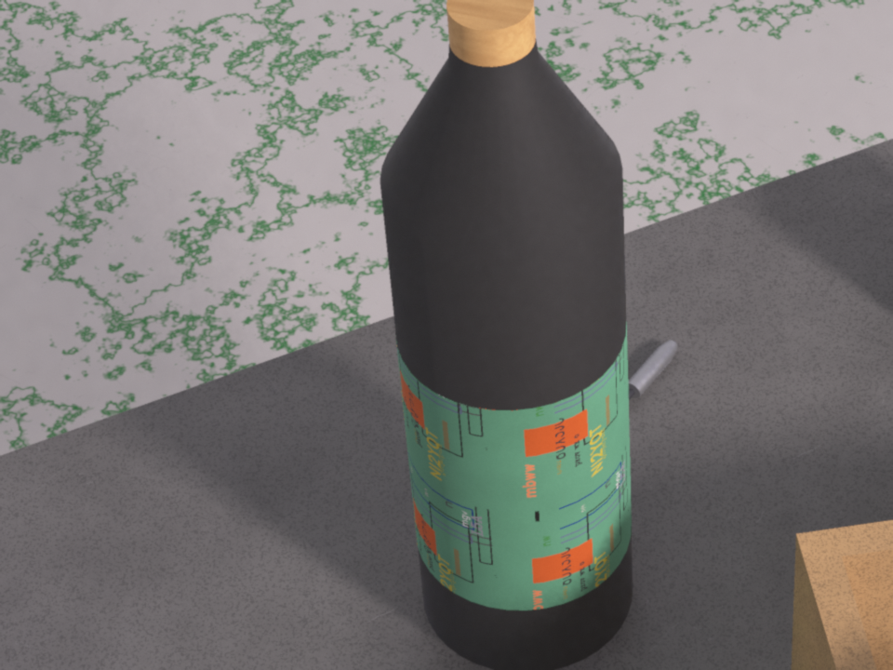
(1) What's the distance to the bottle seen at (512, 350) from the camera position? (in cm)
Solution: 104.1 cm
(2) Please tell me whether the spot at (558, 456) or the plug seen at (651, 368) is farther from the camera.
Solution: the plug seen at (651, 368)
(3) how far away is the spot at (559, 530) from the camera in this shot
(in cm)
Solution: 111.4 cm
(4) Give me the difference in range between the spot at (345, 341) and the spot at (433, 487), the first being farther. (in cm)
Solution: 20.0 cm
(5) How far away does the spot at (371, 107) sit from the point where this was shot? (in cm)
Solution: 261.7 cm
